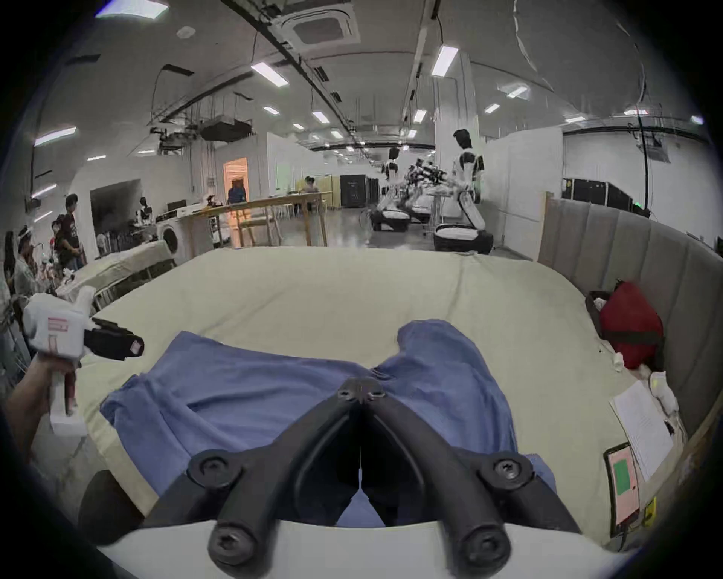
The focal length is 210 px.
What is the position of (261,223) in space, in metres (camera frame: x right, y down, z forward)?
(-1.478, -0.978, 2.828)

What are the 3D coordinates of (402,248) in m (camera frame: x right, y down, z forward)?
(0.536, -0.543, 2.747)

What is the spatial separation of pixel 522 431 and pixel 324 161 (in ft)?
29.651

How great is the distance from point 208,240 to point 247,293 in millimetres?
2597

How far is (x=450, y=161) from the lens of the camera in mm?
4575

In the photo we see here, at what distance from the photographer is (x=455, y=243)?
2.193 metres

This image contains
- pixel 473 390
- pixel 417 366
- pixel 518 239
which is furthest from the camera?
pixel 518 239

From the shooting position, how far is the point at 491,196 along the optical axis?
9.305 ft

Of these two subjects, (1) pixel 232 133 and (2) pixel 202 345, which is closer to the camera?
(2) pixel 202 345

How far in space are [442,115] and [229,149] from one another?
6.871m

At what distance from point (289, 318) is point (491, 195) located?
360.8 cm

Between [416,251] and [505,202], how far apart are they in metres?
2.648

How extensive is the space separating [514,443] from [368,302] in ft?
1.445

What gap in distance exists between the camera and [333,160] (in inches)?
289.64

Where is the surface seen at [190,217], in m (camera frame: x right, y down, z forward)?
(-2.010, -0.846, 1.888)

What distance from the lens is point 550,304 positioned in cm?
48.2

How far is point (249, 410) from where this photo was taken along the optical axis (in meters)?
0.239

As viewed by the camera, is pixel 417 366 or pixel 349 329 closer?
pixel 417 366

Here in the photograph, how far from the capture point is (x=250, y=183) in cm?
605.4

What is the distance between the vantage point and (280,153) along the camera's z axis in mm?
6181

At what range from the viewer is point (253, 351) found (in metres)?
0.353

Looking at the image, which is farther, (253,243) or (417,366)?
(253,243)

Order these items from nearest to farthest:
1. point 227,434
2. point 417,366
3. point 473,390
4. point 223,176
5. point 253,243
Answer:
point 227,434 < point 473,390 < point 417,366 < point 253,243 < point 223,176
